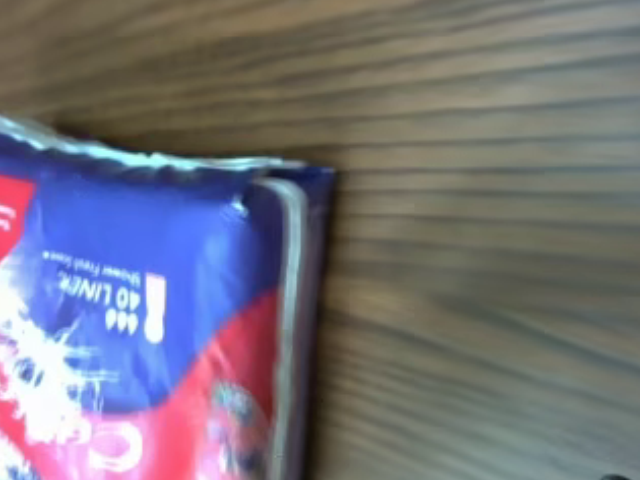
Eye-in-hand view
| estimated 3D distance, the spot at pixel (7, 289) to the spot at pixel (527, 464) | 15.6 centimetres. |
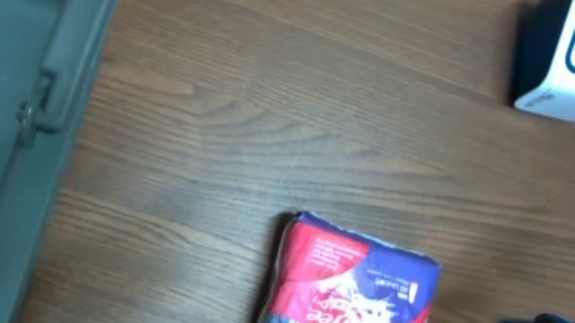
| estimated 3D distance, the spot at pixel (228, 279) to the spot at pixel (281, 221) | 7.0 centimetres. |
